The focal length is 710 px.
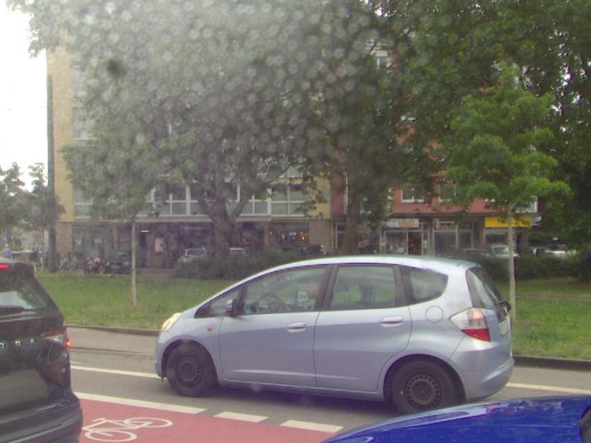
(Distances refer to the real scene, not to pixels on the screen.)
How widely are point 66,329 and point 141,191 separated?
45.0 feet

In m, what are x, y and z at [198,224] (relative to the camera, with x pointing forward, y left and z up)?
(50.77, 6.98, -0.22)

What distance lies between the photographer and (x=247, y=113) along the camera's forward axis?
28888mm

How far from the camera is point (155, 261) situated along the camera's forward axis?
5014 centimetres

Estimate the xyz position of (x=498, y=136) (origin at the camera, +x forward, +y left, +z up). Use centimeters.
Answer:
(1459, -386, 157)

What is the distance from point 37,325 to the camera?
397 centimetres

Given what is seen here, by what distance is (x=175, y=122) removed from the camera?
42733 millimetres

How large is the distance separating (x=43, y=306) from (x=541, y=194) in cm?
1232

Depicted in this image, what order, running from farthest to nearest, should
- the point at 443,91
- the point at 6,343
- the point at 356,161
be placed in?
1. the point at 356,161
2. the point at 443,91
3. the point at 6,343

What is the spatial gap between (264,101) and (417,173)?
828 centimetres

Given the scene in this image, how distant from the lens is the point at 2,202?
26.9m

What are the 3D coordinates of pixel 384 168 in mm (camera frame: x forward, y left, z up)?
(35751, -4234, 2460)

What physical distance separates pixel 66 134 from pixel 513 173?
40900mm

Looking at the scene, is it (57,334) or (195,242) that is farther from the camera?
(195,242)

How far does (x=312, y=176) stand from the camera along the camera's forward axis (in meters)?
43.2

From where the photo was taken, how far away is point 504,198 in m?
15.0

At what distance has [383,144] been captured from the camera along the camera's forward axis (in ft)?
100

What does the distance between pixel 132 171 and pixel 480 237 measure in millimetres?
39612

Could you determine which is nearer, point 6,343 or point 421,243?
point 6,343

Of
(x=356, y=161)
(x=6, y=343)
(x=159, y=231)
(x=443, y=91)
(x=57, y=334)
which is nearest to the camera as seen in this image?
(x=6, y=343)

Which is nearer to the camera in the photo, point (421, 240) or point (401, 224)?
point (401, 224)

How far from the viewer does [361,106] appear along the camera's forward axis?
3279 centimetres

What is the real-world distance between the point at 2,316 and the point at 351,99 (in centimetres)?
2839
